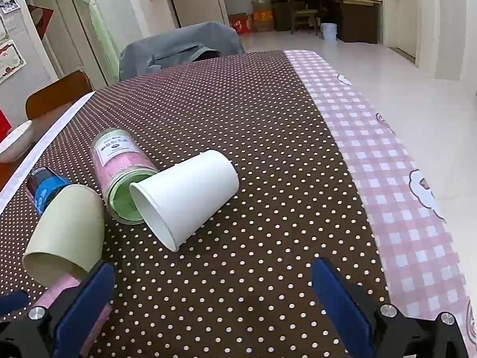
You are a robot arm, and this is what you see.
Which way should the camera pan to bring the white bowl at x=15, y=144 to the centre of the view, right or left?
Left

Which half of the photo, left or right, would you crop off to keep the part of the white bowl at x=15, y=144?
Right

